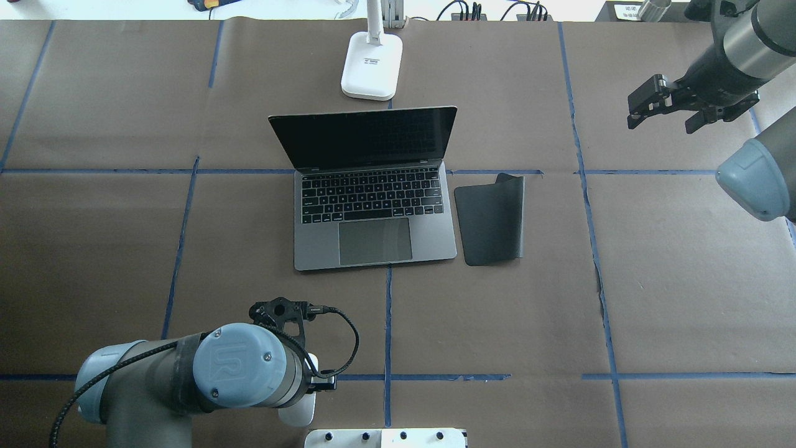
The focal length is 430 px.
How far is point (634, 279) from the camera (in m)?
0.823
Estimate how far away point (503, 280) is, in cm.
82.0
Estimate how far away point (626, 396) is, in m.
0.749
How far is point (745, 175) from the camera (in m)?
0.428
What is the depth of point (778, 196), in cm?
41.8
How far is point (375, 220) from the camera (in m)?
0.853
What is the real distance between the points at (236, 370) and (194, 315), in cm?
43.5
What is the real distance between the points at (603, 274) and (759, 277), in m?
0.298
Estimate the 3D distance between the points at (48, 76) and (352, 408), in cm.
98.6
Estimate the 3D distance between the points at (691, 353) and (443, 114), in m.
0.638
